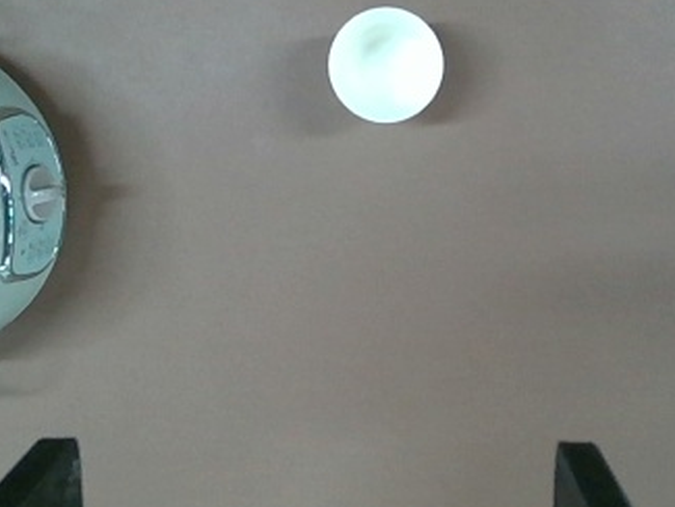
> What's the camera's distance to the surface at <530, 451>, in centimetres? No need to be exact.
approximately 66 centimetres
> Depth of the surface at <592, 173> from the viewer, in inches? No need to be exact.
approximately 24 inches
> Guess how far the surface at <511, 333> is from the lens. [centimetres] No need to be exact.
approximately 64 centimetres
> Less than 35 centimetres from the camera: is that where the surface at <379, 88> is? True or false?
false
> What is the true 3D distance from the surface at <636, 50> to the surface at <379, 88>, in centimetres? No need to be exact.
approximately 21 centimetres
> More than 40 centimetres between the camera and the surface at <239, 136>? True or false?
true
